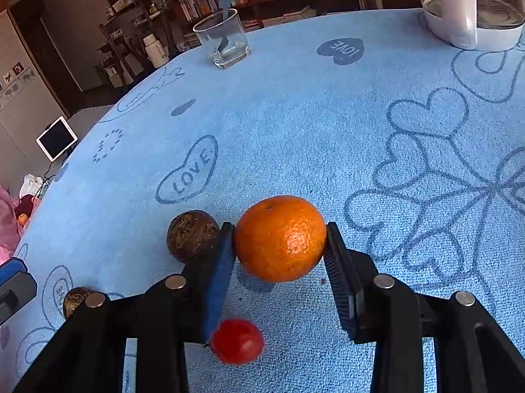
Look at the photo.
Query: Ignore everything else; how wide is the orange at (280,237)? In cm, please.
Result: ~3.7 cm
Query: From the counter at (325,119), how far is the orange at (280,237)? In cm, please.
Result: ~15.9 cm
